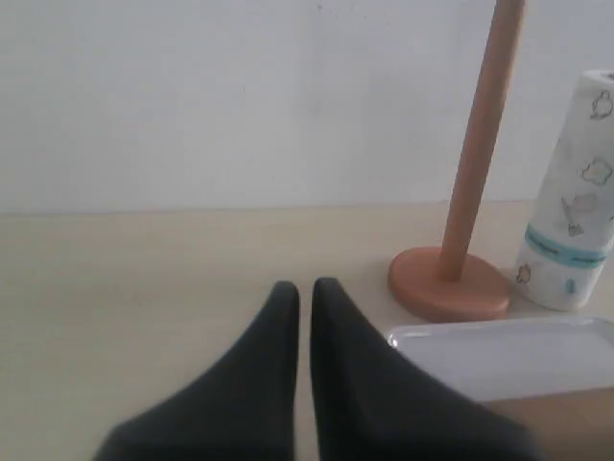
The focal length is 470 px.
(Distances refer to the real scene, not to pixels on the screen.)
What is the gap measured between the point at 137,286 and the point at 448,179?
468 millimetres

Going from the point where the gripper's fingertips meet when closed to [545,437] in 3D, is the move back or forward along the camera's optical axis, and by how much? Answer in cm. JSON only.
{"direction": "forward", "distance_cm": 18.2}

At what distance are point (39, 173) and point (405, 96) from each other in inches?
19.21

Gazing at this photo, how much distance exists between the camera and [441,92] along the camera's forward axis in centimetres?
65.0

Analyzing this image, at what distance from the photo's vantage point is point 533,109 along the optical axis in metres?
0.68

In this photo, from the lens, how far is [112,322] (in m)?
0.46

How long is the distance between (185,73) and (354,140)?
0.790ft

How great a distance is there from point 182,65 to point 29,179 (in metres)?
0.25

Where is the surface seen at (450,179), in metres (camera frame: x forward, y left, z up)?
(0.720, -0.221, 0.046)

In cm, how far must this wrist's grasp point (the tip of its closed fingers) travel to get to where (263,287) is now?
40.5

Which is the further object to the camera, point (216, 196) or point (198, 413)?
point (216, 196)

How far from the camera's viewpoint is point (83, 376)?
39.5 cm

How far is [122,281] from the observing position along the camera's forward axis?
51.6cm

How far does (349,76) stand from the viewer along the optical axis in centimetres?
61.6

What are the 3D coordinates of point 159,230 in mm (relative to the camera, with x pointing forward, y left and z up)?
(623, 191, -27)

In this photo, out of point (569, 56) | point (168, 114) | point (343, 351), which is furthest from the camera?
point (569, 56)

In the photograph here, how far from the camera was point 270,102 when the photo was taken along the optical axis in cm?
61.4

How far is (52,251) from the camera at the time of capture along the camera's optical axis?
56.5 centimetres

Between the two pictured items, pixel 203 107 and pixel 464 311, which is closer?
pixel 464 311

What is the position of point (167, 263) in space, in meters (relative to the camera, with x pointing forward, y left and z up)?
(0.553, 0.161, -0.064)

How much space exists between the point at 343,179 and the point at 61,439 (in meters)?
0.47

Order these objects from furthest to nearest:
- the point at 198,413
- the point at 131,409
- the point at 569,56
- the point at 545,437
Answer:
1. the point at 569,56
2. the point at 131,409
3. the point at 545,437
4. the point at 198,413

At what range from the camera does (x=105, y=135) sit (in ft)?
1.97

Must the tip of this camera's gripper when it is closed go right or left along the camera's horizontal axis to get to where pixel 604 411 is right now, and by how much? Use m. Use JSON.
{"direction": "right", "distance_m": 0.201}

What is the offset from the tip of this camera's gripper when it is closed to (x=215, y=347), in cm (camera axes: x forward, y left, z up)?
(31.2, 8.3, -9.4)

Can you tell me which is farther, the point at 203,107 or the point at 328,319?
the point at 203,107

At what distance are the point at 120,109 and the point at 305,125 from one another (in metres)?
0.23
